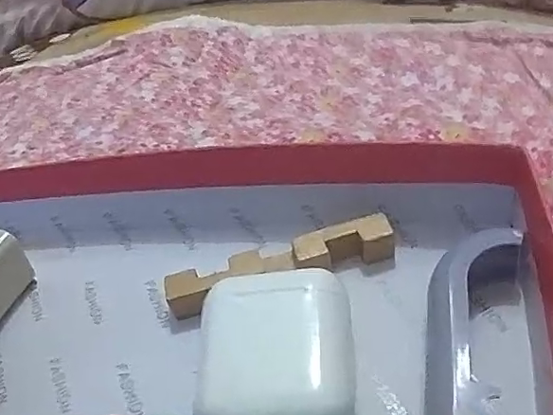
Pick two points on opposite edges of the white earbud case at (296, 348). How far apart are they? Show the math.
True span ≈ 4.1 cm
Edges: (203, 348), (354, 348)
Apparent span = 354 − 203 = 151 px
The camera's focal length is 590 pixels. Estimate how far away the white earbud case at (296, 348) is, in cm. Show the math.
Depth = focal length × true span / apparent span = 590 × 4.1 / 151 = 16.0 cm
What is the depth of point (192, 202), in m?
0.213
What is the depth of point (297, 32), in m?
0.433
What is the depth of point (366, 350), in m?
0.170
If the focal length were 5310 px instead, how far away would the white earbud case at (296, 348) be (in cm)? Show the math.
Depth = focal length × true span / apparent span = 5310 × 4.1 / 151 = 144.2 cm
